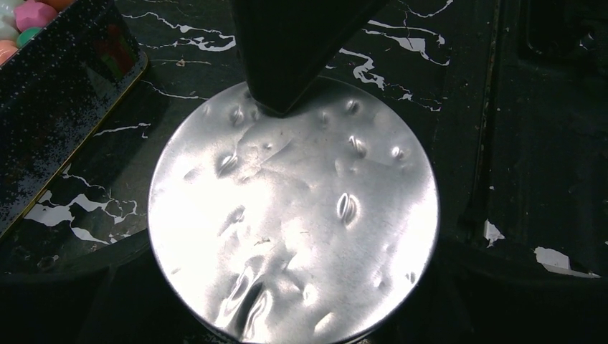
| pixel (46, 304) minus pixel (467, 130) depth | -14.7 cm |
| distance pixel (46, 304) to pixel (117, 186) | 14.7 cm |
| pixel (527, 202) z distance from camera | 16.0 cm |
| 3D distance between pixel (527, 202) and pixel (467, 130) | 4.9 cm |
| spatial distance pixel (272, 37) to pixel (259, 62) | 0.8 cm |
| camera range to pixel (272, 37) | 7.7 cm |
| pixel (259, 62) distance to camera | 8.2 cm |
